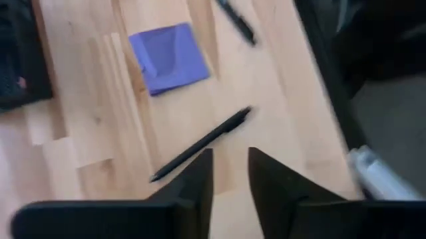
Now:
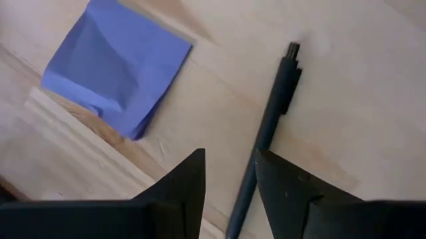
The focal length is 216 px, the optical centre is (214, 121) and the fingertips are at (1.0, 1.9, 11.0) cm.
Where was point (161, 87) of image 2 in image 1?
[182, 81]
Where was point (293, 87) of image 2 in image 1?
[236, 125]
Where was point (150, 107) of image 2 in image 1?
[171, 85]
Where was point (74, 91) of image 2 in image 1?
[141, 52]
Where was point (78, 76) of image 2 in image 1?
[148, 47]
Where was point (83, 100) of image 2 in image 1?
[141, 59]
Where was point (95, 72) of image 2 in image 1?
[158, 52]
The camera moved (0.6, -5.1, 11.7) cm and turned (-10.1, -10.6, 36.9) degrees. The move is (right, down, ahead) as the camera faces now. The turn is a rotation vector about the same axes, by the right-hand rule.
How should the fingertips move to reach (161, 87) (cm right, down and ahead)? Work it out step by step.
Same point in image 1: (182, 81)
Lens distortion: small
Without the rotation = (182, 81) rotated by (10.1, 10.6, -36.9) degrees = (189, 60)
Disparity in x = 189 - 161 = 28 px
Pixels from centre = 189 - 214 = -25 px
Depth = (focal length × move right - pixels from centre × move ahead) / disparity = (216 × 0.6 - (-25) × 11.7) / 28 = (129.6 - (-292.5)) / 28 = 422.1 / 28 = 15.1 cm
Right of the camera = (x - centre x) × depth / focal length = (161 - 214) × 15.1 / 216 = -3.7 cm
Down from the camera = (y - centre y) × depth / focal length = (87 - 121) × 15.1 / 216 = -2.4 cm
From the fingertips = (right, down, depth) - fingertips = (-3.7, -2.4, 15.1) - (1.0, 1.9, 11.0) = (-4.7, -4.3, 4.1) cm
Would the fingertips close on that exact spot? no
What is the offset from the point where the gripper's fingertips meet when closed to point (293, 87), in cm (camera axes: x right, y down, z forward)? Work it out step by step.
Same point in image 1: (236, 125)
Lens distortion: small
Without the rotation = (236, 125) rotated by (10.1, 10.6, -36.9) degrees = (261, 61)
Disparity in x = 261 - 293 = -32 px
Pixels from centre = 261 - 214 = 47 px
Depth = (focal length × move right - pixels from centre × move ahead) / disparity = (216 × 0.6 - 47 × 11.7) / (-32) = (129.6 - 549.9) / (-32) = -420.3 / (-32) = 13.1 cm
Right of the camera = (x - centre x) × depth / focal length = (293 - 214) × 13.1 / 216 = 4.8 cm
Down from the camera = (y - centre y) × depth / focal length = (87 - 121) × 13.1 / 216 = -2.1 cm
From the fingertips = (right, down, depth) - fingertips = (4.8, -2.1, 13.1) - (1.0, 1.9, 11.0) = (3.8, -4.0, 2.1) cm
Would the fingertips close on that exact spot? no
